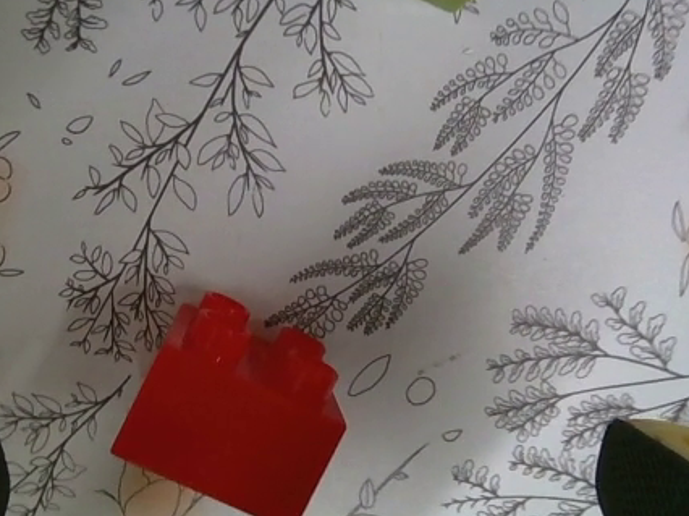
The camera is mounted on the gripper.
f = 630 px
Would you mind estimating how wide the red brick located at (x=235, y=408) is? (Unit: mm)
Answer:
32 millimeters.
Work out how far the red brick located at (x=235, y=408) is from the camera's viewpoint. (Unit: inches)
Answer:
3.9 inches.
